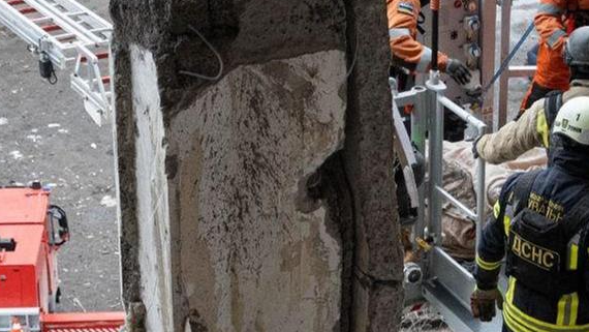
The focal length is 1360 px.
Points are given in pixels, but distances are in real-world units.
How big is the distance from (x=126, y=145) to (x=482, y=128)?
256cm

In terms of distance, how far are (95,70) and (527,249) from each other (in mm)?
2395

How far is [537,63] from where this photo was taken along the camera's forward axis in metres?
7.96

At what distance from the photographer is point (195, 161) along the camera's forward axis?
4036 mm

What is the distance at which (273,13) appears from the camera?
397 cm

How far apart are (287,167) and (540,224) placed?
6.64 feet

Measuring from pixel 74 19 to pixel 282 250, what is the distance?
342 cm

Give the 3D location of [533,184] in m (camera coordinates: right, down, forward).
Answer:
(1.06, 0.08, 5.96)

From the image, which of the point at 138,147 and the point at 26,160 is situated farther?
the point at 26,160

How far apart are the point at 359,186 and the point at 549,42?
3642mm

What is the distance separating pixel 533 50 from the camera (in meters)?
11.4

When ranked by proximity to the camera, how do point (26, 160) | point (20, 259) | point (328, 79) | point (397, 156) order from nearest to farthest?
point (328, 79) → point (397, 156) → point (20, 259) → point (26, 160)

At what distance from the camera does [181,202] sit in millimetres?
4066

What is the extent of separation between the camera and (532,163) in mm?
7694

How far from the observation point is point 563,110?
19.3 feet

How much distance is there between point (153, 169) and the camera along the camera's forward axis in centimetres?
413

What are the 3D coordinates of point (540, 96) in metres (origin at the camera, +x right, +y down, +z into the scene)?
(1.44, -0.40, 7.85)

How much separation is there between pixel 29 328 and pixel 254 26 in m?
7.23

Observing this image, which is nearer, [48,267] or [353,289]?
[353,289]

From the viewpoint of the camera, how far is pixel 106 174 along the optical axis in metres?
16.0

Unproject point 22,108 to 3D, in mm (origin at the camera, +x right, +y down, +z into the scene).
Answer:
(-3577, -761, 18035)

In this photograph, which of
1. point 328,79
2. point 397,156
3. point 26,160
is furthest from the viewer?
point 26,160
